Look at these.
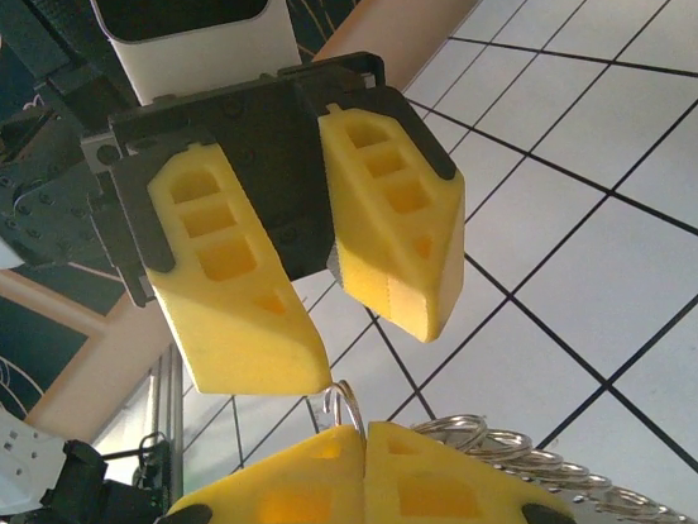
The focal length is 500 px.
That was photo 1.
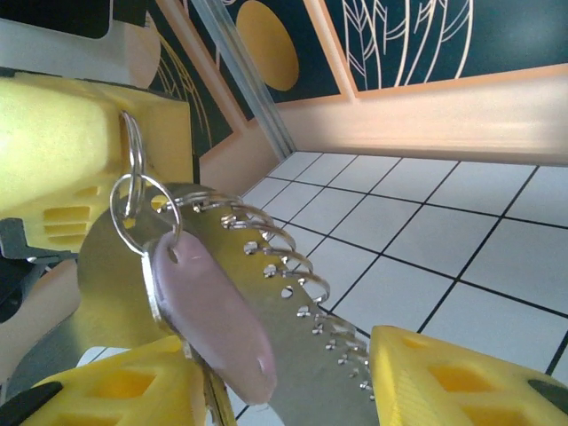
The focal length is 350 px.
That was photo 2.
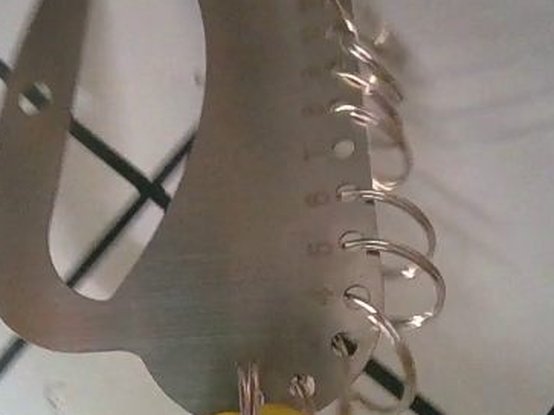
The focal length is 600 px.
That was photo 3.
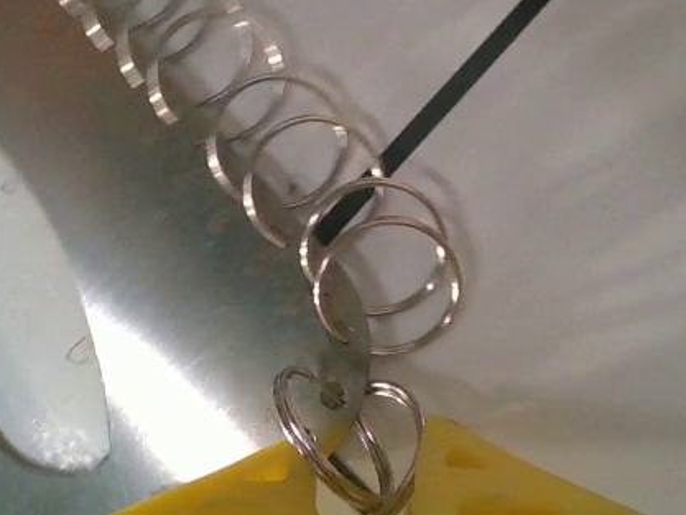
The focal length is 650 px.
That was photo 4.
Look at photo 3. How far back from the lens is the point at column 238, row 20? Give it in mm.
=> 149 mm.
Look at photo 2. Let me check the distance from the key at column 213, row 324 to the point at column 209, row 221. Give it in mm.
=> 25 mm.
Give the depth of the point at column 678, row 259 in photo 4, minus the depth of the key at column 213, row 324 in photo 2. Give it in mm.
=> 25 mm.
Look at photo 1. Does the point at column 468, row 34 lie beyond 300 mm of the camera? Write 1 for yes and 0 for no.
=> 1
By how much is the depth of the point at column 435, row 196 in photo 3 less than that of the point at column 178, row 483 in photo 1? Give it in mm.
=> 430 mm.
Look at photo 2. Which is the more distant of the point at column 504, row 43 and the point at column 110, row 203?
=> The point at column 504, row 43.
